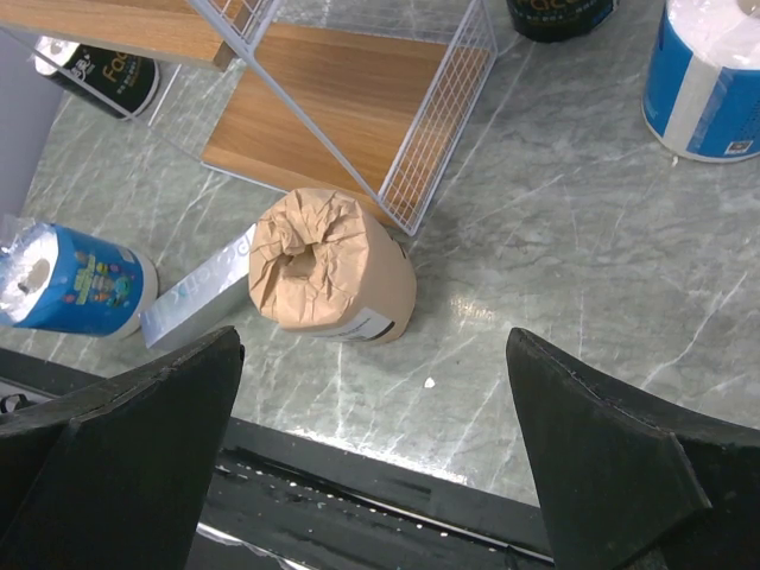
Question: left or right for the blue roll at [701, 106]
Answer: Right.

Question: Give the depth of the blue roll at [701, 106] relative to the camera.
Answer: 30.4 cm.

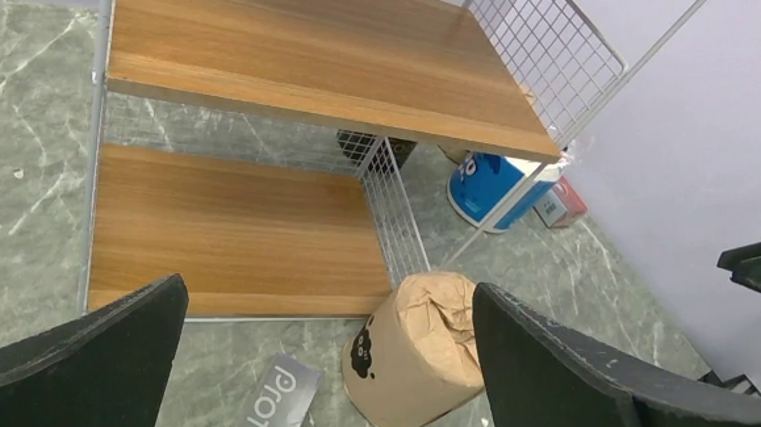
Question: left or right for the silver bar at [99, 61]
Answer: Left.

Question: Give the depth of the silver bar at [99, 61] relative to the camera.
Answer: 24.4 cm.

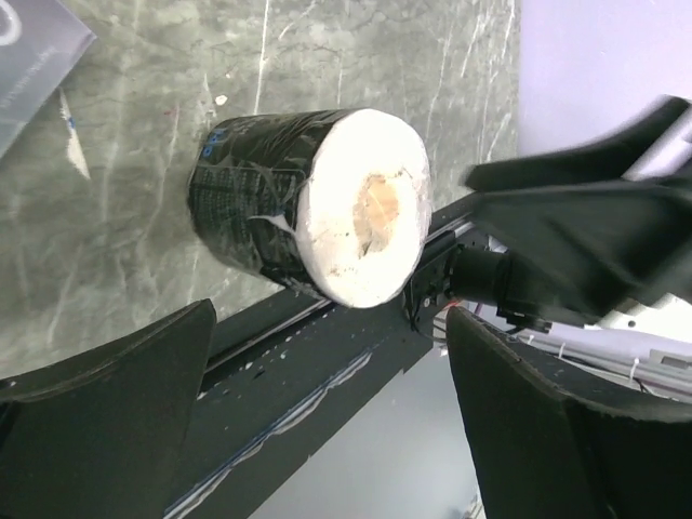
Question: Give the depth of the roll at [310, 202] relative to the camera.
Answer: 18.0 cm.

